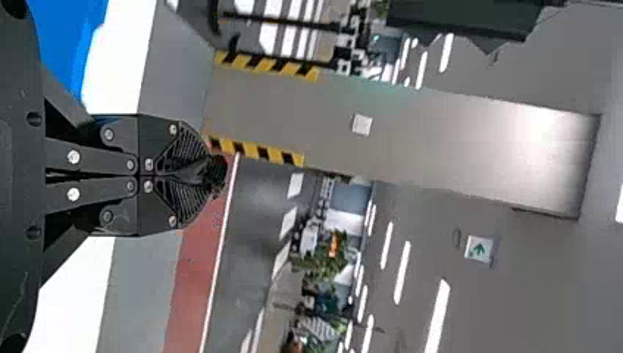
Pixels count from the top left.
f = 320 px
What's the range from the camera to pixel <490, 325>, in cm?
Approx. 290.3 cm.

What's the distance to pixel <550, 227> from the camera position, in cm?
Approx. 235.7 cm.

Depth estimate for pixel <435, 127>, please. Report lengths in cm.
Approx. 219.6 cm.

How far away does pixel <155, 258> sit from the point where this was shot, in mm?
Approx. 2092 mm.

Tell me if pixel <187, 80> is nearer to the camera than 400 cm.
Yes.

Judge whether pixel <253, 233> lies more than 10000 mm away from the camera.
No.

